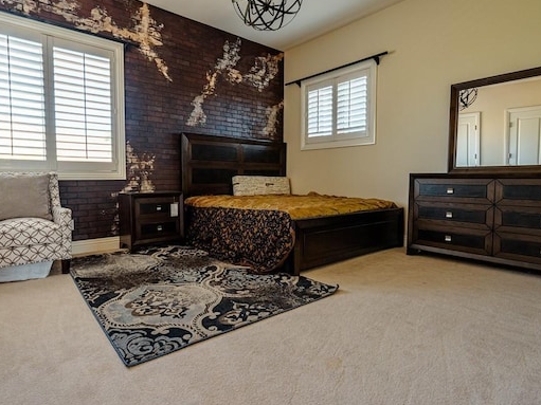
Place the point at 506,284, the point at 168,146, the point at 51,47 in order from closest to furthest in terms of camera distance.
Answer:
the point at 506,284, the point at 51,47, the point at 168,146

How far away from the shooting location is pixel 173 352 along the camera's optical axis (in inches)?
61.9

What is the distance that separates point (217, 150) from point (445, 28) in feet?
10.6

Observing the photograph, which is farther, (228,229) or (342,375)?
(228,229)

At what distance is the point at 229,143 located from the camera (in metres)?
4.83

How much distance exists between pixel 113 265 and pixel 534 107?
172 inches

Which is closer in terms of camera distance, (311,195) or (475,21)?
(475,21)

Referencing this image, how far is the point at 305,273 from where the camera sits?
299 cm

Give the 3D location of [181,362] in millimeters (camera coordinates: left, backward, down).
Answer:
(423, -1503, 752)

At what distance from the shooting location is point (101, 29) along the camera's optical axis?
363 centimetres

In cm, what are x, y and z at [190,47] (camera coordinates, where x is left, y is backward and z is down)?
(116, -445, -224)

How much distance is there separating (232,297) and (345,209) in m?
1.60

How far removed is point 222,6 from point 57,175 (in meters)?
2.95

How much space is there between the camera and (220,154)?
475cm

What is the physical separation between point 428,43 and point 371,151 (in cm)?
144

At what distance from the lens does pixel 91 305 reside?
2.11 m

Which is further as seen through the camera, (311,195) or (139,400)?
(311,195)

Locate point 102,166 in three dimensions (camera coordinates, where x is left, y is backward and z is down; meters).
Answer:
(2.05, -3.73, -0.44)

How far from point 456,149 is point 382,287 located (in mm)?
2042

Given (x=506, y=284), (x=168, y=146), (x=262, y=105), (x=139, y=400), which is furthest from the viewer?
(x=262, y=105)

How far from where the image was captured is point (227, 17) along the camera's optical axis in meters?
4.39

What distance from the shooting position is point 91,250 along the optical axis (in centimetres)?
367

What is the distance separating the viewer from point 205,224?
3.76 metres
